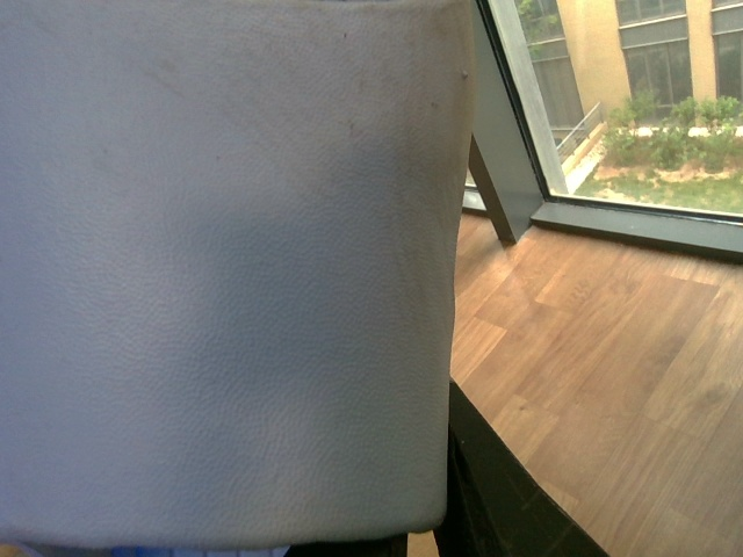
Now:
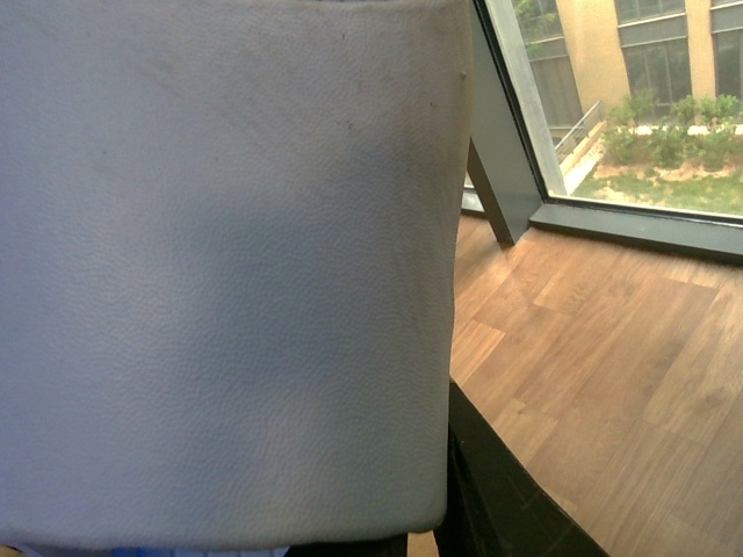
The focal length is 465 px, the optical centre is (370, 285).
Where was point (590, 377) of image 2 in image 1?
[591, 374]
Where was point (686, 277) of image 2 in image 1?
[687, 275]
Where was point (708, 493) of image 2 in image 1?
[708, 487]
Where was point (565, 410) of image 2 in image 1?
[567, 406]
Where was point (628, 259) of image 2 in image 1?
[629, 257]
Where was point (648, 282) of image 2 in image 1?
[649, 280]
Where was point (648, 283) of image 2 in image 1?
[649, 281]
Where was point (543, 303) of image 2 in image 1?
[545, 301]
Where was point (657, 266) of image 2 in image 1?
[658, 264]
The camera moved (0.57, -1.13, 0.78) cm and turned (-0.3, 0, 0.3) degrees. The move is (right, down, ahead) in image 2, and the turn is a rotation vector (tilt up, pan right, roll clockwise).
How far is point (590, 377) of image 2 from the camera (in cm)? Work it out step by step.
Match in image 1: (591, 374)
Lens distortion: small
Without the rotation = (591, 374) rotated by (0.3, 0, -0.3) degrees = (591, 370)
Disparity in y = 370 - 377 = -7 px, too small to triangulate
Depth ≈ 85.7 cm
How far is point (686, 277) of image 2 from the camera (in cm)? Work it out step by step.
Match in image 1: (687, 275)
Lens distortion: small
Without the rotation = (687, 275) rotated by (0.3, 0, -0.3) degrees = (687, 271)
Disparity in y = 271 - 277 = -6 px, too small to triangulate
Depth ≈ 92.1 cm
